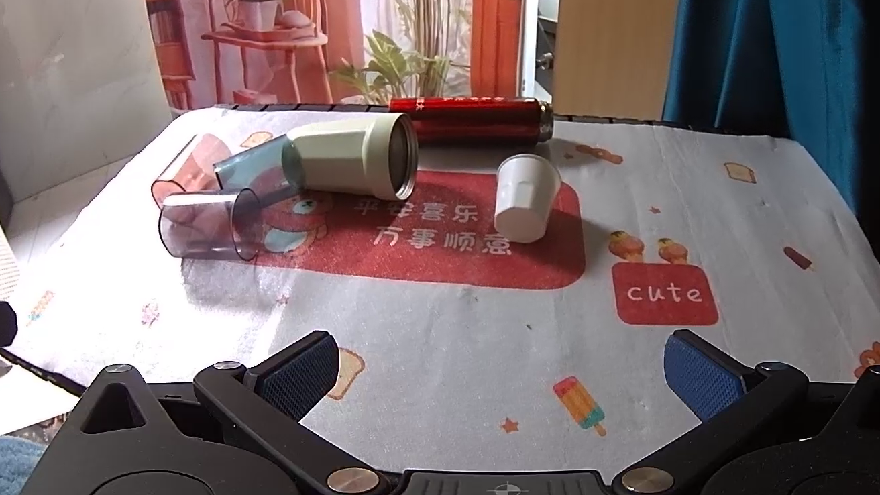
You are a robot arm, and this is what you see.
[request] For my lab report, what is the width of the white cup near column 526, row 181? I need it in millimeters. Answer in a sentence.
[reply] To grasp the white cup near column 526, row 181, the gripper must open about 54 mm.
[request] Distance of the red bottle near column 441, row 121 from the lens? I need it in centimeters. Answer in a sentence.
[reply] The depth of the red bottle near column 441, row 121 is 57.9 cm.
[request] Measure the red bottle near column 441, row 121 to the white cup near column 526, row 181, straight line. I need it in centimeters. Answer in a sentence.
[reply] From the red bottle near column 441, row 121 to the white cup near column 526, row 181 it is 16.9 cm.
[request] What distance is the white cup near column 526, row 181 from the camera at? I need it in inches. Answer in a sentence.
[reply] Relative to the camera, the white cup near column 526, row 181 sits at a depth of 18.2 in.
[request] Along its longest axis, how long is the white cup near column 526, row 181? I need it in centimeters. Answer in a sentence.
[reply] The longest side of the white cup near column 526, row 181 is approximately 8.6 cm.
